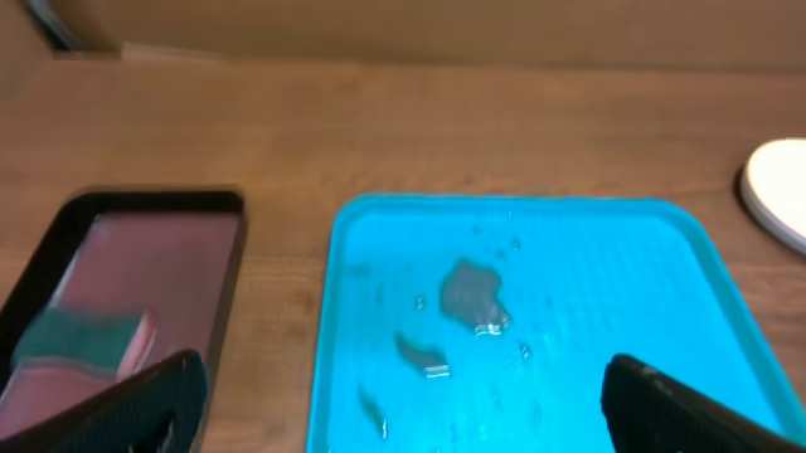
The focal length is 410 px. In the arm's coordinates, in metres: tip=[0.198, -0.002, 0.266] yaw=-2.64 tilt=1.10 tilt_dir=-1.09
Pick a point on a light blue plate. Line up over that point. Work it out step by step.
Light blue plate: at (617, 283)
Where the gripper would land: below the image
Gap right in the image ~ 0.234 m
Gap up in the image ~ 0.177 m
Image right, in the arm's axes = (cos(yaw), sin(yaw)) = (cos(-2.64), sin(-2.64)) = (-0.877, -0.481)
Image up, in the arm's axes = (-sin(yaw), cos(yaw)) = (0.481, -0.877)
Move = gap right * image right + gap up * image up = 0.234 * (-0.877, -0.481) + 0.177 * (0.481, -0.877) = (-0.120, -0.268) m
Target = tip + move = (0.198, -0.002) + (-0.120, -0.268) = (0.078, -0.270) m
Distance to move = sqrt((-0.120)**2 + (-0.268)**2) = 0.294 m
Lined up to begin with (within 0.02 m)? 0.294 >= 0.02, so no
